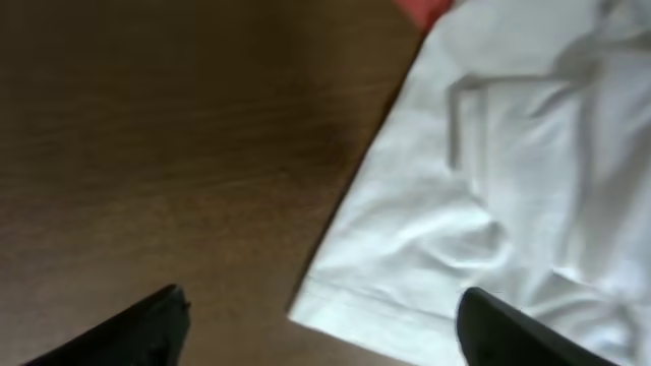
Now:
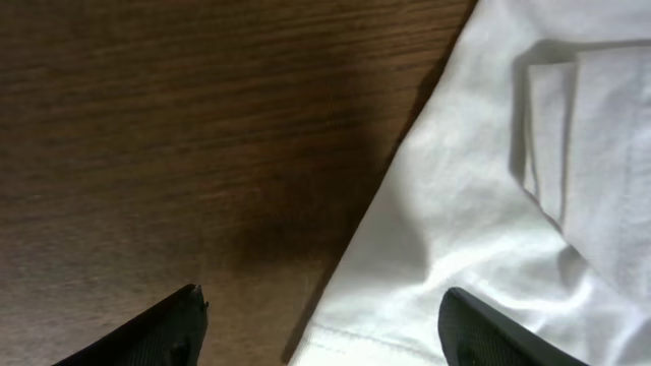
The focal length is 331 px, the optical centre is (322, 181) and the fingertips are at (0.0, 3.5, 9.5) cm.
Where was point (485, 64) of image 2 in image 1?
[427, 91]
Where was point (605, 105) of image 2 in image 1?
[505, 118]
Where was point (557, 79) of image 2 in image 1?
[475, 101]
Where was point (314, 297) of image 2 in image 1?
[309, 255]
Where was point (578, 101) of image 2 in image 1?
[487, 115]
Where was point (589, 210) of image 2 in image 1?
[501, 193]
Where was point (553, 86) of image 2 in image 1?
[472, 106]
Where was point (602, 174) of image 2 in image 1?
[507, 166]
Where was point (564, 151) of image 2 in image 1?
[481, 151]
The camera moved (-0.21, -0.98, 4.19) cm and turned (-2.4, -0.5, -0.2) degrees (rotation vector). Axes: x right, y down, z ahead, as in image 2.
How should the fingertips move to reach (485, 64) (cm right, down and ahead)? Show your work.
Match in image 1: (427, 91)
Lens distortion: small
Without the rotation = (427, 91) rotated by (2.4, 0.5, 0.2) degrees = (432, 76)
Parallax in x = 432 - 485 = -53 px
Pixels from centre = 432 - 322 = 110 px
Depth = (focal length * move right - pixels from centre * move ahead) / parallax = (331 * (-0.21) - 110 * 4.19) / (-53) = (-69.51 - 460.9) / (-53) = -530.41 / (-53) = 10.0 cm
Right of the camera = (x - centre x) * depth / focal length = (485 - 322) * 10.0 / 331 = 4.9 cm
Down from the camera = (y - centre y) * depth / focal length = (64 - 181) * 10.0 / 331 = -3.5 cm
From the fingertips = (right, down, depth) - fingertips = (4.9, -3.5, 10.0) - (0.0, 3.5, 9.5) = (4.9, -7.0, 0.5) cm
Between the fingers? no
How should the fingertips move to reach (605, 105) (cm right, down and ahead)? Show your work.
Match in image 1: (505, 118)
Lens distortion: small
Without the rotation = (505, 118) rotated by (2.4, 0.5, 0.2) degrees = (511, 104)
Parallax in x = 511 - 605 = -94 px
Pixels from centre = 511 - 322 = 189 px
Depth = (focal length * move right - pixels from centre * move ahead) / parallax = (331 * (-0.21) - 189 * 4.19) / (-94) = (-69.51 - 791.91) / (-94) = -861.42 / (-94) = 9.2 cm
Right of the camera = (x - centre x) * depth / focal length = (605 - 322) * 9.2 / 331 = 7.9 cm
Down from the camera = (y - centre y) * depth / focal length = (105 - 181) * 9.2 / 331 = -2.1 cm
From the fingertips = (right, down, depth) - fingertips = (7.9, -2.1, 9.2) - (0.0, 3.5, 9.5) = (7.9, -5.6, -0.3) cm
Between the fingers? no
